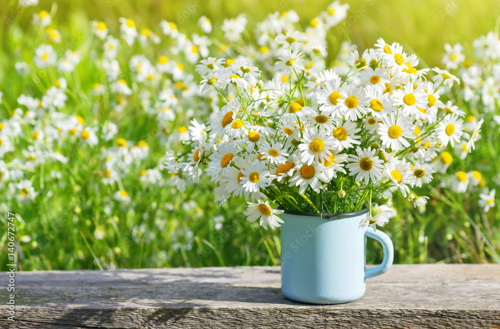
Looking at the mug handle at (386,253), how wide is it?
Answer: Roughly 1.2 inches.
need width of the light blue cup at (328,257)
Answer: Roughly 3.5 inches.
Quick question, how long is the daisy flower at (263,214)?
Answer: Roughly 1.4 inches.
